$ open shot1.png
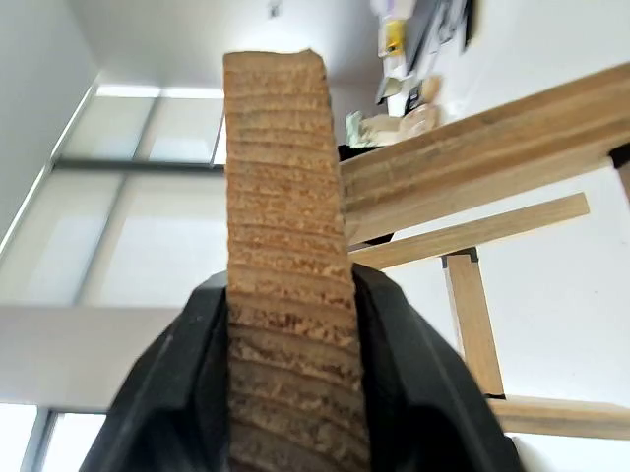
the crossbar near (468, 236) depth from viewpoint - 7 inches
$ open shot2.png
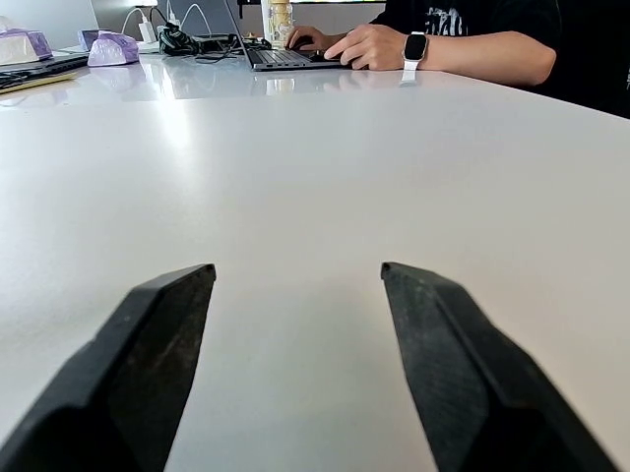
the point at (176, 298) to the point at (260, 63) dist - 24 inches
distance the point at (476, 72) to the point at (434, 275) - 24 inches
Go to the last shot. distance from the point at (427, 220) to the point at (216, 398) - 5 inches
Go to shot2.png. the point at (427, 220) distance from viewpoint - 7 inches
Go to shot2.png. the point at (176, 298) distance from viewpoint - 3 inches
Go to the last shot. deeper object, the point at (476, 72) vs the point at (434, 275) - The point at (476, 72)
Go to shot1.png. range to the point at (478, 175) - 4 inches
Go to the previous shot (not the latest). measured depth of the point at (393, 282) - 3 inches
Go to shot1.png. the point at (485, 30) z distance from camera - 18 inches
